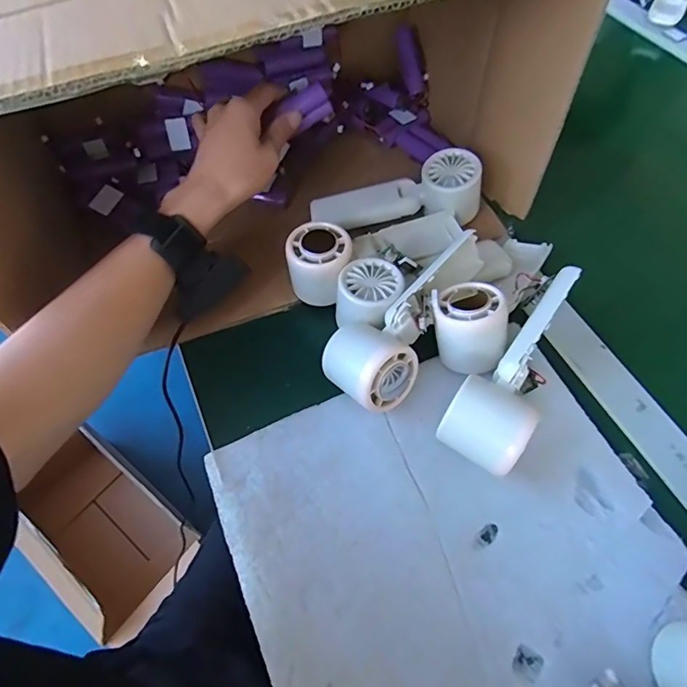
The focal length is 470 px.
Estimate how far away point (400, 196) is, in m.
0.444
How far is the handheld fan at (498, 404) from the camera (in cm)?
35.5
